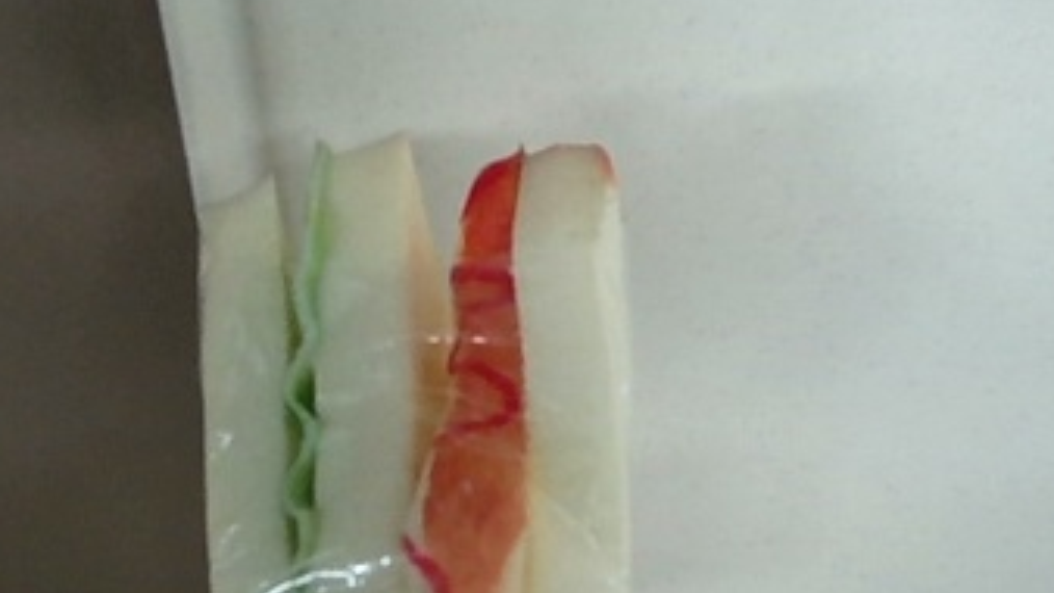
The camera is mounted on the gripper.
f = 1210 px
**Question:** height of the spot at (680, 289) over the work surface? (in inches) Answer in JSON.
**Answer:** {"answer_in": 0.0}

